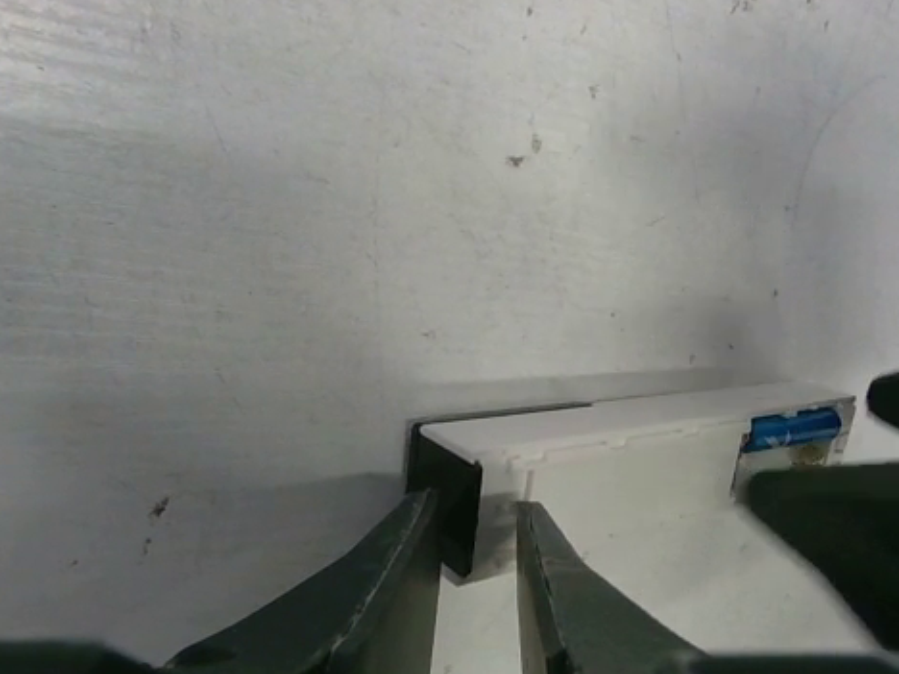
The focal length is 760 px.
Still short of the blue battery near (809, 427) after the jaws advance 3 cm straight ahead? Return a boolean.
true

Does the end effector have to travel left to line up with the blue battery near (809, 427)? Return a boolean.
false

